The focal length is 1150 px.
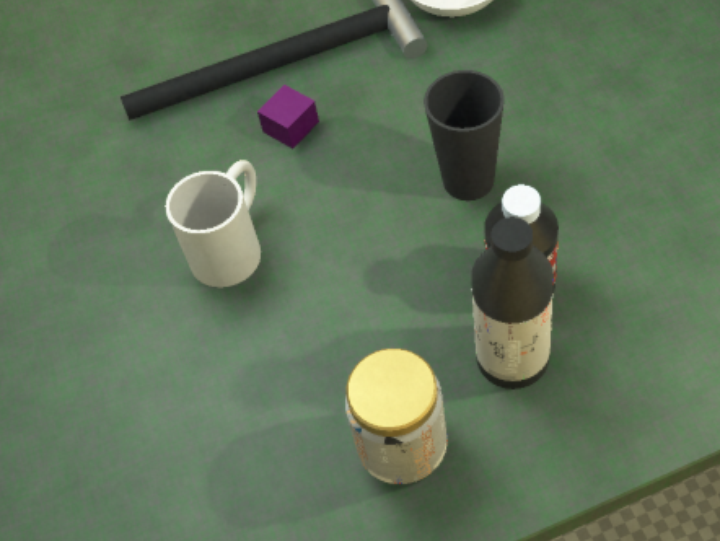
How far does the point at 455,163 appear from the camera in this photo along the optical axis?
39.70 inches

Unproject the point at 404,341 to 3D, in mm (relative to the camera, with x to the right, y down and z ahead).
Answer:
(39, 61, 990)

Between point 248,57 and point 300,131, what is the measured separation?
104 mm

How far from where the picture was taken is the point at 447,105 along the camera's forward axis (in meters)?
1.02

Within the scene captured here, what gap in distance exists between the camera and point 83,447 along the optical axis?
0.97 meters

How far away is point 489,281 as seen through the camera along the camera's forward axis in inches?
33.17

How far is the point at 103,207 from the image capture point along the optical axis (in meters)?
1.10

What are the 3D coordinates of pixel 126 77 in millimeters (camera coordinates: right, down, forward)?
(-238, -198, 1192)

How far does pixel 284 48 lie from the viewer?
1157 millimetres

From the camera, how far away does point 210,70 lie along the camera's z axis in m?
1.15

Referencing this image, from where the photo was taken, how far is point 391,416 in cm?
84.1
